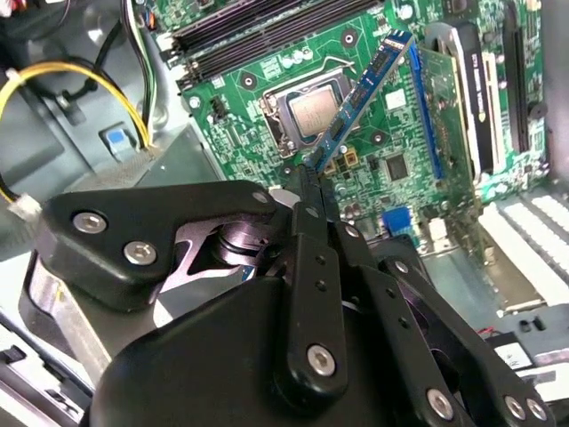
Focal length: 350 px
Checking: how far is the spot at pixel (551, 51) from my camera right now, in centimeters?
23.1 cm

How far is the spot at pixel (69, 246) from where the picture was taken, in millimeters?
68 mm

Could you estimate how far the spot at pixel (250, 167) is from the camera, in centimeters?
28.8 cm

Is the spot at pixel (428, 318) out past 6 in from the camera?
no

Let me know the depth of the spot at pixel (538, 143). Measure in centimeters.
27.0 cm

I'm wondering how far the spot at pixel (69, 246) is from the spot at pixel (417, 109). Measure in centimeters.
25.2 cm

